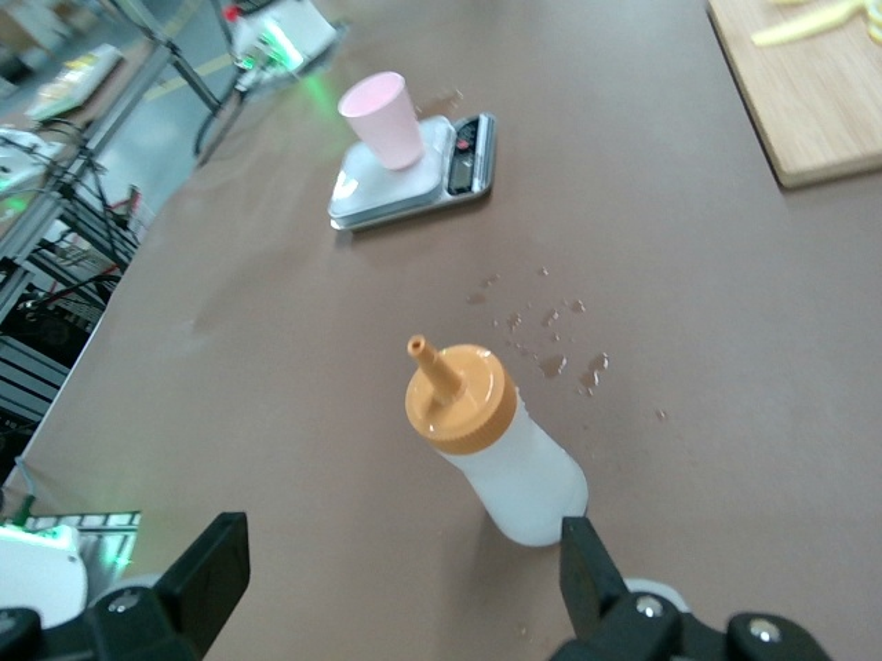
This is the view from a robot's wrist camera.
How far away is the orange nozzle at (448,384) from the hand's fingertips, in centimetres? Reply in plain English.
Something like 9.2 cm.

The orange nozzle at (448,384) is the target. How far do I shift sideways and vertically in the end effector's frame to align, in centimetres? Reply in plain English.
It's 1.4 cm right and 2.6 cm up.

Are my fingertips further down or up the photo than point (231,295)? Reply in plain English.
In the photo, the fingertips appear further down.

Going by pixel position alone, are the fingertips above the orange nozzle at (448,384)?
No.

